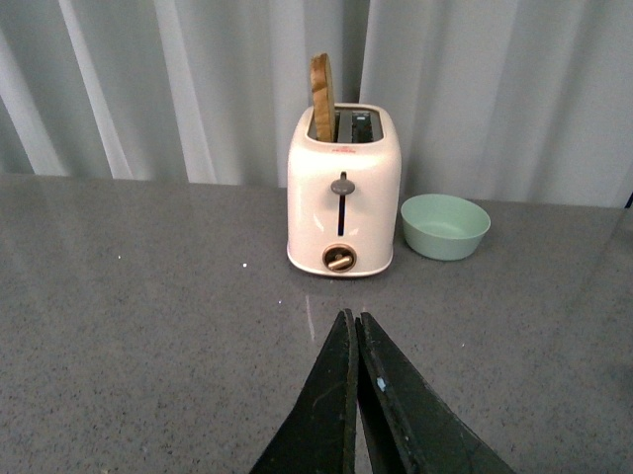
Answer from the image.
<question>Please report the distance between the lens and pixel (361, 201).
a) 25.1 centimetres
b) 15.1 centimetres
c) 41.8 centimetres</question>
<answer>c) 41.8 centimetres</answer>
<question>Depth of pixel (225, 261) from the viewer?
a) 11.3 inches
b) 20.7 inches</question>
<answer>b) 20.7 inches</answer>
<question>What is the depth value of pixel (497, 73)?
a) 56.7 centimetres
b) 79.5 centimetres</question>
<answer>a) 56.7 centimetres</answer>
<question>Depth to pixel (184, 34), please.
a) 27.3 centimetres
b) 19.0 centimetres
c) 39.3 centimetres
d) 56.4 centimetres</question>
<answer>d) 56.4 centimetres</answer>
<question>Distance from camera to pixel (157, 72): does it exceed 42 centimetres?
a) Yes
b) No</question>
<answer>a) Yes</answer>
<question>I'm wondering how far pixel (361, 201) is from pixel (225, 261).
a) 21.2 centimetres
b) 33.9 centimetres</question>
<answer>a) 21.2 centimetres</answer>
